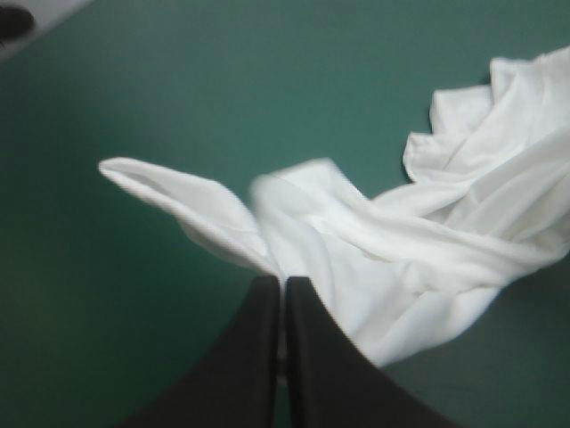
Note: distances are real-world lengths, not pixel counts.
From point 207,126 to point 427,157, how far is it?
0.723 feet

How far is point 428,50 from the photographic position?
461 millimetres

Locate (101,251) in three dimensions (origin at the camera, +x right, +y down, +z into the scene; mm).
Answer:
(-173, 58, 428)

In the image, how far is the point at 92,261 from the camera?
0.43 metres

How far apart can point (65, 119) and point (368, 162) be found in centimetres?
32.0

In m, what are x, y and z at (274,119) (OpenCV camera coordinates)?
(-0.007, -0.075, 0.453)

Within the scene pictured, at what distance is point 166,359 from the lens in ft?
1.29

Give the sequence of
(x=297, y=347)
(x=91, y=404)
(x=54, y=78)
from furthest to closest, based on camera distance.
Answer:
(x=54, y=78)
(x=91, y=404)
(x=297, y=347)

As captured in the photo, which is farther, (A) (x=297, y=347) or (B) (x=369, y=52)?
(B) (x=369, y=52)

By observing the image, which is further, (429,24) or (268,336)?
(429,24)

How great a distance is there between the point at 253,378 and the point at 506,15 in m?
0.51

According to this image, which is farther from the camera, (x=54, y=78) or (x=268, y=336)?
(x=54, y=78)

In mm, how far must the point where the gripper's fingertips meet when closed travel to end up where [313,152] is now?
329

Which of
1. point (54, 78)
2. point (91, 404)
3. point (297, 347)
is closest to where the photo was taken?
point (297, 347)

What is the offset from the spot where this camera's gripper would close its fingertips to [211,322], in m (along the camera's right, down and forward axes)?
(-0.065, 0.087, 0.281)

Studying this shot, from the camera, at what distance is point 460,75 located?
45.0cm

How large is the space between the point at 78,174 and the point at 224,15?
23.2 cm

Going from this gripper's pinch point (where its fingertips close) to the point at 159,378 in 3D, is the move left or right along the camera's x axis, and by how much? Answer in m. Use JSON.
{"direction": "left", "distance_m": 0.108}

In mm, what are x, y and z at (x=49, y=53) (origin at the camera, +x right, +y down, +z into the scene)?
(-257, -154, 494)

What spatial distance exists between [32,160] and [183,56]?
0.628ft

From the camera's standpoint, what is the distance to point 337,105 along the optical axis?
452mm

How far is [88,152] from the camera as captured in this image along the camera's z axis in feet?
1.50

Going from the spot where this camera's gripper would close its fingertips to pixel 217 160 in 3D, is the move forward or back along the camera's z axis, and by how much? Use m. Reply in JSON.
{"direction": "forward", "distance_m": 0.326}

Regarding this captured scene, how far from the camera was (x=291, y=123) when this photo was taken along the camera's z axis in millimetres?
451

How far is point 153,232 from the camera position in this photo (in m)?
0.43

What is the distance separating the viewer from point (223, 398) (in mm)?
65
